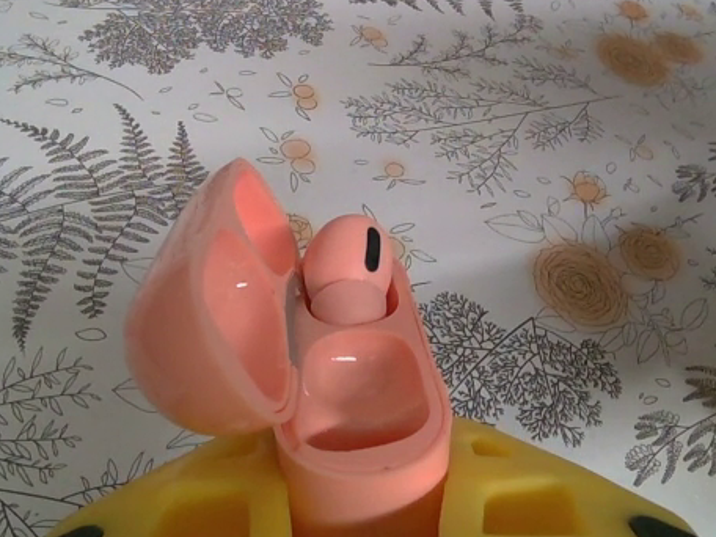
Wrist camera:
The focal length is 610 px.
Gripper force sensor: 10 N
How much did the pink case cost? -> The photo doesn't show what the pink case cost, so I can't tell.
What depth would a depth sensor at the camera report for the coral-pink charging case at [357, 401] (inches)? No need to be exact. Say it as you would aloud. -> Three inches
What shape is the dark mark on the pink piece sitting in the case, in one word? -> Oval
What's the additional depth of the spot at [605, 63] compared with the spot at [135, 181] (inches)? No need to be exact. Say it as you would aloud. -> Four inches
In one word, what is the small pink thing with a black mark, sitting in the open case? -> Earbud
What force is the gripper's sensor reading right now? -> The gripper's force sensor is reading 10 N.
